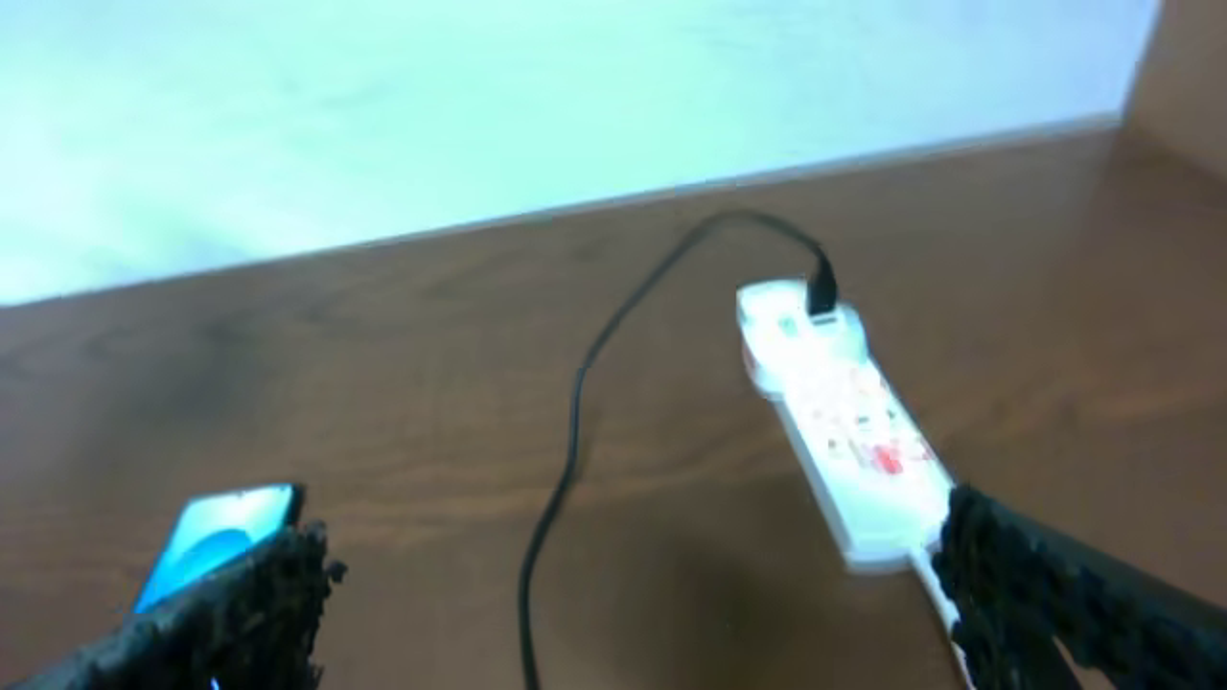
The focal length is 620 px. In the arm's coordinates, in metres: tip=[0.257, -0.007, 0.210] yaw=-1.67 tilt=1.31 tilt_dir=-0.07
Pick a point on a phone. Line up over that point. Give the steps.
Phone: at (219, 531)
Going straight down, the gripper lands: below the picture
Error right in the picture: about -0.258 m
Error up in the picture: about 0.158 m
Picture right, in the arm's axes = (cos(yaw), sin(yaw)) = (cos(-1.67), sin(-1.67)) = (-0.099, -0.995)
Picture up, in the arm's axes = (-sin(yaw), cos(yaw)) = (0.995, -0.099)
Move = error right * picture right + error up * picture up = -0.258 * (-0.099, -0.995) + 0.158 * (0.995, -0.099) = (0.183, 0.241) m
Goal = tip + move = (0.257, -0.007) + (0.183, 0.241) = (0.440, 0.234) m
Length of the move = sqrt(0.183^2 + 0.241^2) = 0.303 m
Lined up before moving (within 0.02 m)? 0.303 >= 0.02, so no
